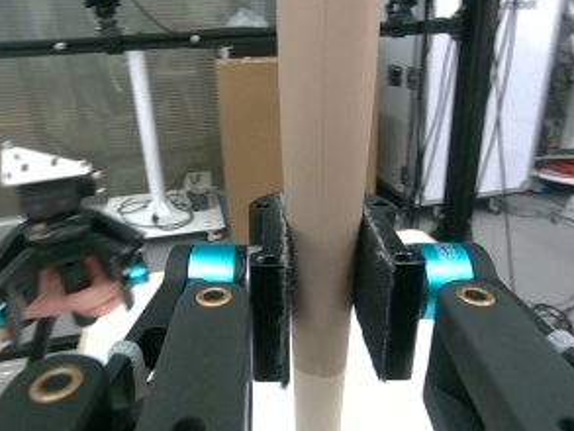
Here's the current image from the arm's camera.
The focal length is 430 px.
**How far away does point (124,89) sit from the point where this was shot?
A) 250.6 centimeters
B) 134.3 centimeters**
A

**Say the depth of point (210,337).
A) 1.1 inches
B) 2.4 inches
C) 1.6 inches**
B

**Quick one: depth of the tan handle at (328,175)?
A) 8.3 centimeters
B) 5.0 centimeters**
A

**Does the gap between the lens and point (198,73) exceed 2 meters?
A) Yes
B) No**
A

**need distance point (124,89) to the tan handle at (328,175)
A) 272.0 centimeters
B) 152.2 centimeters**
A

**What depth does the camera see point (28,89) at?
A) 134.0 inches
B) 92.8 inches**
B

